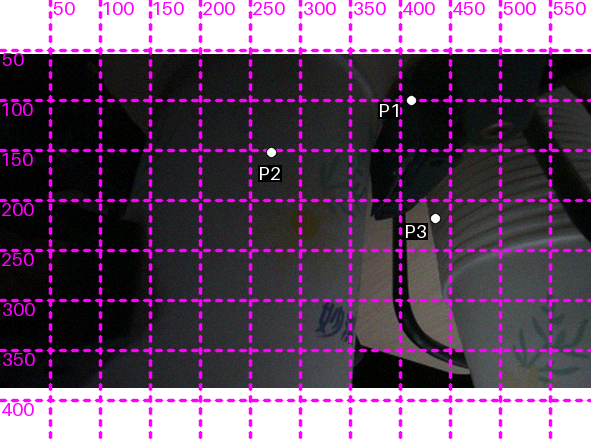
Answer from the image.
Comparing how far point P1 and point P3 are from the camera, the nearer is point P1.
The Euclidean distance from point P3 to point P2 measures 4 inches.
